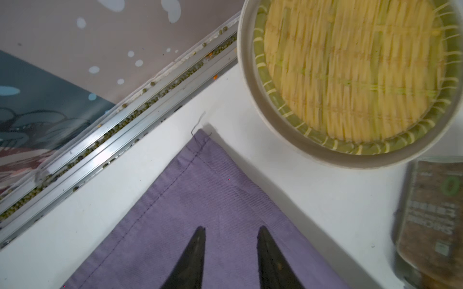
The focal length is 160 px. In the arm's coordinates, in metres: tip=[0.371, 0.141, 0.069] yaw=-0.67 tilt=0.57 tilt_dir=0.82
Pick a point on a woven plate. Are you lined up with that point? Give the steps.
Woven plate: pixel (359, 64)
Where the gripper would land: (227, 205)
Offset right in the picture ≈ 0.122 m
Offset up in the picture ≈ 0.122 m
Picture right, in the arm's axes = (cos(yaw), sin(yaw)) = (cos(-0.67), sin(-0.67)) = (0.784, -0.621)
Picture up, in the arm's axes = (-sin(yaw), cos(yaw)) = (0.621, 0.784)
Move = offset right × picture right + offset up × picture up = 0.122 × (0.784, -0.621) + 0.122 × (0.621, 0.784) = (0.171, 0.020) m
New position = tip + move = (0.371, 0.141) + (0.171, 0.020) = (0.542, 0.161) m
Length of the move = √(0.171² + 0.020²) = 0.172 m
Lined up (within 0.02 m)? 0.172 ≥ 0.02, so no
